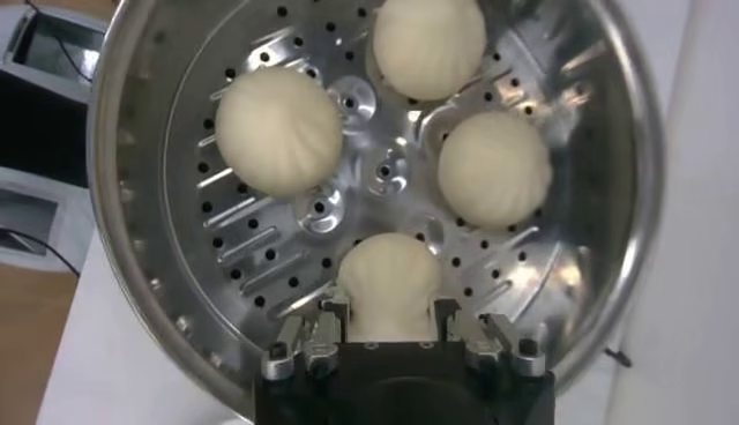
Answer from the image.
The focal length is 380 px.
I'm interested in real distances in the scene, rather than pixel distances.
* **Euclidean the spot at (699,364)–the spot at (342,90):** 43.6 centimeters.
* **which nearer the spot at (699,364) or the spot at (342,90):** The spot at (342,90).
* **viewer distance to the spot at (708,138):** 44.4 centimeters.
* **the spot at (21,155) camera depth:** 73.2 centimeters.
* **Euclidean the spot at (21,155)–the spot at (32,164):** 2.7 centimeters.
